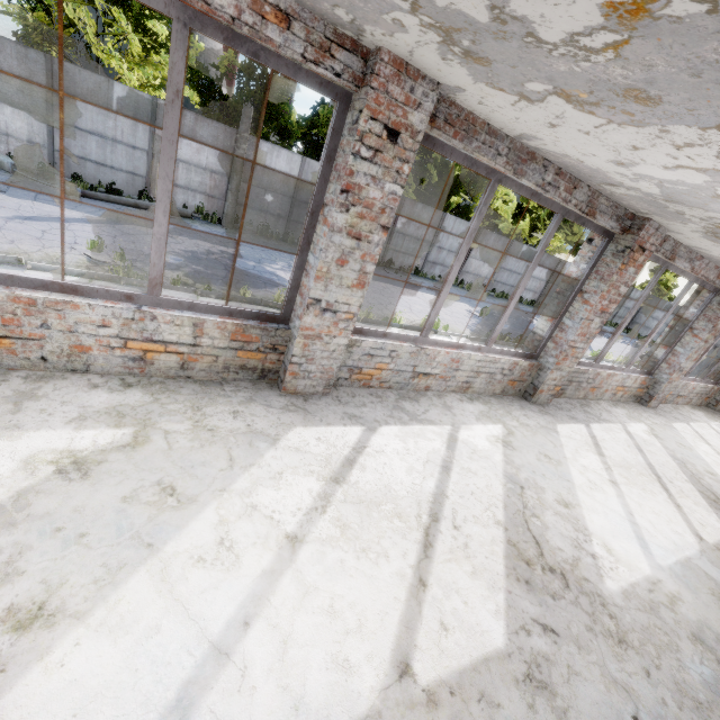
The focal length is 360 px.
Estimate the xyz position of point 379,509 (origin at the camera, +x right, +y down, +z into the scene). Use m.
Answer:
(0.17, 1.26, 3.03)

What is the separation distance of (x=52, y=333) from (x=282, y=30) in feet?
9.68

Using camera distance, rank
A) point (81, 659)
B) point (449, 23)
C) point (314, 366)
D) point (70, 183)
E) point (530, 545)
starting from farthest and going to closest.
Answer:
1. point (70, 183)
2. point (314, 366)
3. point (530, 545)
4. point (449, 23)
5. point (81, 659)

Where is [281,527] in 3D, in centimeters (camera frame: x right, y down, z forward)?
(-56, 120, 258)

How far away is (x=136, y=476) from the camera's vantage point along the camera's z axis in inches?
100.0

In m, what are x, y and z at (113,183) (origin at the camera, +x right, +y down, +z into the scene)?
(-9.23, -6.58, 13.46)

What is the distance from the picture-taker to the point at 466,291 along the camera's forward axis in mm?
22422

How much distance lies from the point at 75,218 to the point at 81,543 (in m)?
11.6

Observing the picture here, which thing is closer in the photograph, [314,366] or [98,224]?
[314,366]

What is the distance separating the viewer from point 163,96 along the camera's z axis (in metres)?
18.0

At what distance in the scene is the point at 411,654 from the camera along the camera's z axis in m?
2.13

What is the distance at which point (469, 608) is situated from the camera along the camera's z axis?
2.52 meters

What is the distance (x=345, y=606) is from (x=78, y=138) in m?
17.6

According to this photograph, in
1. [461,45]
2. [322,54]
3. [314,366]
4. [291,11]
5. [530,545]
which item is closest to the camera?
[461,45]

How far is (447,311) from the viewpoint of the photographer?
52.3 ft

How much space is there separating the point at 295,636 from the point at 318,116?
76.9ft

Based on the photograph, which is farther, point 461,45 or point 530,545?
point 530,545

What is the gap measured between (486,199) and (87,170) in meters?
16.0

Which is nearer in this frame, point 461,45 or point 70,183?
point 461,45

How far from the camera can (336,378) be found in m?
4.48

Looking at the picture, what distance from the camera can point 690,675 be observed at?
8.68ft

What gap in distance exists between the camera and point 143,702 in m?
1.59

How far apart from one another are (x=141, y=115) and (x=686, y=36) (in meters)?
17.1
